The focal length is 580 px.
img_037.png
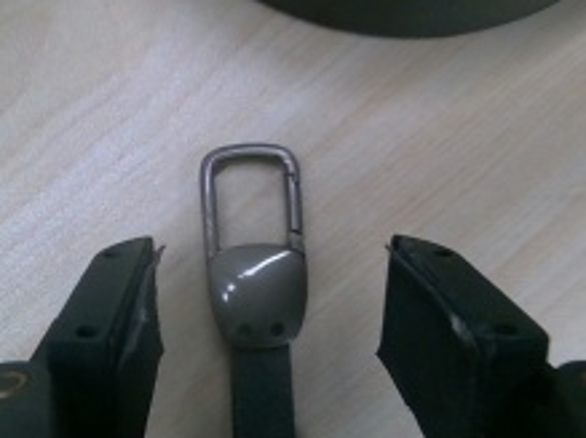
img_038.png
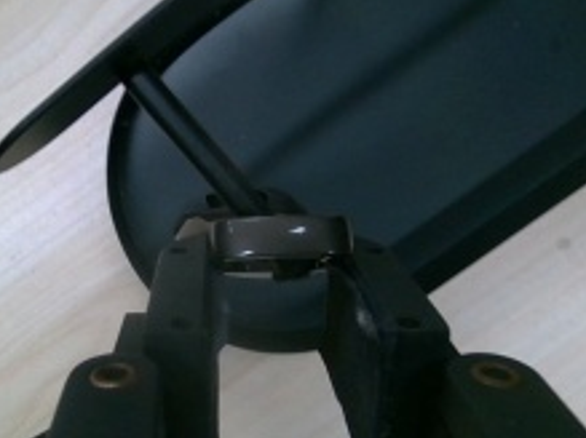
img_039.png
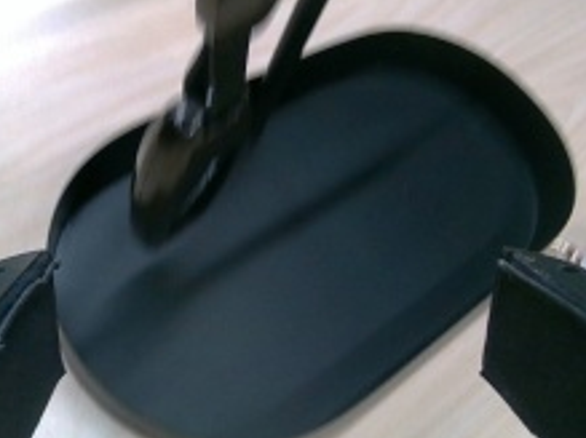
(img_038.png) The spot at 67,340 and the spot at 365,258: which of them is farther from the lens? The spot at 67,340.
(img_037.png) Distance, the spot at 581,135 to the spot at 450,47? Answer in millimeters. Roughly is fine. 37 millimetres.
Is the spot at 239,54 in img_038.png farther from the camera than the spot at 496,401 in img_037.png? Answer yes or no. Yes.
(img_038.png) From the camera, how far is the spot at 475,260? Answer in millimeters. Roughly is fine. 274 millimetres.
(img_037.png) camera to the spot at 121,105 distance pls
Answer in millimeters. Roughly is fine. 124 millimetres.
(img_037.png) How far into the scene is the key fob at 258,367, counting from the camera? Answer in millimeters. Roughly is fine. 117 millimetres.
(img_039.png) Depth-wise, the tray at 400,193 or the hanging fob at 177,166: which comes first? The hanging fob.
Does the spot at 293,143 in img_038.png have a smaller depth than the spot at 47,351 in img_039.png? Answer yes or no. No.
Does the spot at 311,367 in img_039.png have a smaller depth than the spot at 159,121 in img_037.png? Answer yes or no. No.
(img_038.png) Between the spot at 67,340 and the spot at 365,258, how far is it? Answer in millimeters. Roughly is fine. 207 millimetres.
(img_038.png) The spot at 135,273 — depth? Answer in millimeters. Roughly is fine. 264 millimetres.
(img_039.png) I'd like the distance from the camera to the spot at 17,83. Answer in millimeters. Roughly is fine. 283 millimetres.
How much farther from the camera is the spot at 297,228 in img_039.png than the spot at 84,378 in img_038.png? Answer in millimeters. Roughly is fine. 225 millimetres.
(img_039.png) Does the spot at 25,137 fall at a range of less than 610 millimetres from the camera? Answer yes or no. Yes.
